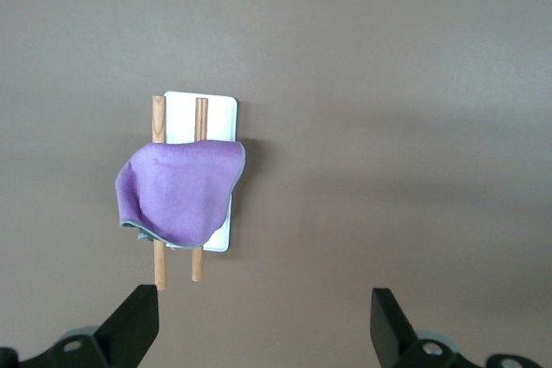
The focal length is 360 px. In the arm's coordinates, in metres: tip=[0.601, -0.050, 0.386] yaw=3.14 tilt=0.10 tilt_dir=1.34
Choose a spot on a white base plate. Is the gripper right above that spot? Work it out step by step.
White base plate: pixel (180, 104)
Spot straight below the gripper: (287, 164)
Offset right in the image ≈ -0.154 m
Offset up in the image ≈ 0.094 m
Image right, in the arm's axes = (cos(yaw), sin(yaw)) = (cos(3.14), sin(3.14)) = (-1.000, 0.002)
Image up, in the arm's axes = (-sin(yaw), cos(yaw)) = (-0.002, -1.000)
Move = offset right · image right + offset up · image up = -0.154 · (-1.000, 0.002) + 0.094 · (-0.002, -1.000) = (0.154, -0.094) m
New position = tip + move = (0.601, -0.050) + (0.154, -0.094) = (0.755, -0.144) m
Distance to move = √(0.154² + (-0.094)²) = 0.180 m
Lined up (within 0.02 m)? 0.180 ≥ 0.02, so no
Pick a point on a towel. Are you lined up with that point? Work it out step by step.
Towel: pixel (175, 188)
Spot straight below the gripper: (287, 164)
Offset right in the image ≈ -0.130 m
Offset up in the image ≈ -0.004 m
Image right, in the arm's axes = (cos(yaw), sin(yaw)) = (cos(3.14), sin(3.14)) = (-1.000, 0.002)
Image up, in the arm's axes = (-sin(yaw), cos(yaw)) = (-0.002, -1.000)
Move = offset right · image right + offset up · image up = -0.130 · (-1.000, 0.002) + (-0.004) · (-0.002, -1.000) = (0.130, 0.004) m
New position = tip + move = (0.601, -0.050) + (0.130, 0.004) = (0.731, -0.046) m
Distance to move = √(0.130² + 0.004²) = 0.130 m
Lined up (within 0.02 m)? 0.130 ≥ 0.02, so no
